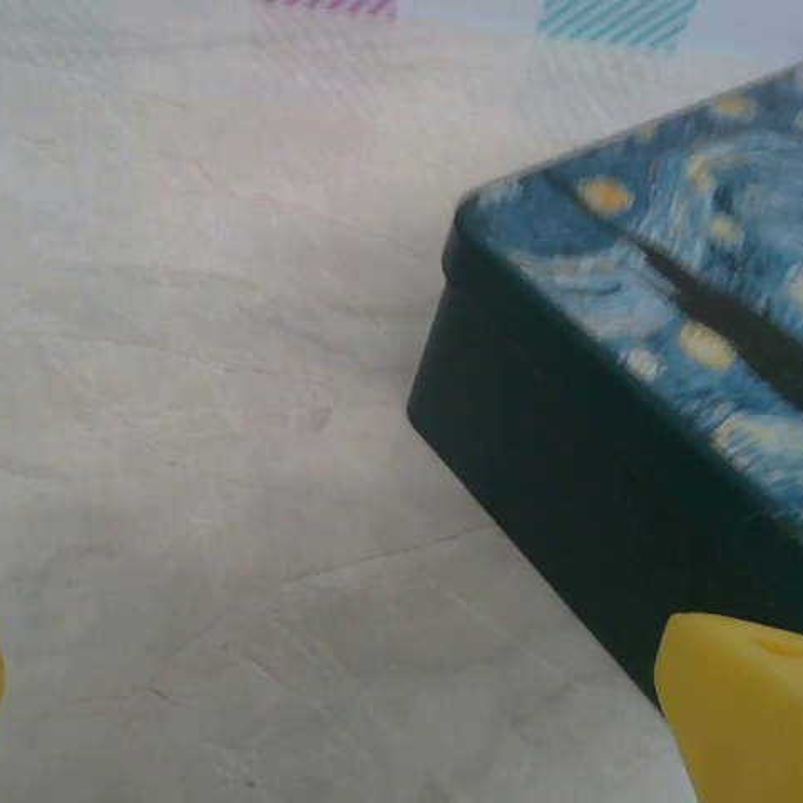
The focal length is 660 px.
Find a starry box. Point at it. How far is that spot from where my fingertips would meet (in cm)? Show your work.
Where the fingertips would meet: at (328, 652), depth ≈ 9.3 cm
Starry box: at (634, 417), depth ≈ 12.5 cm
Forward = object depth - fingertip depth = 12.5 - 9.3 = 3.2 cm
Right of the fingertips ≈ 5.9 cm
Down from the fingertips ≈ -3.3 cm
Straight-line distance = √(forward² + right² + down²) = √(3.2² + 5.9² + (-3.3)²) = 7.5 cm
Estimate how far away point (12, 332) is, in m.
0.210
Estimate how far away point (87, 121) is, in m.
0.285
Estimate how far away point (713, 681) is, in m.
0.082
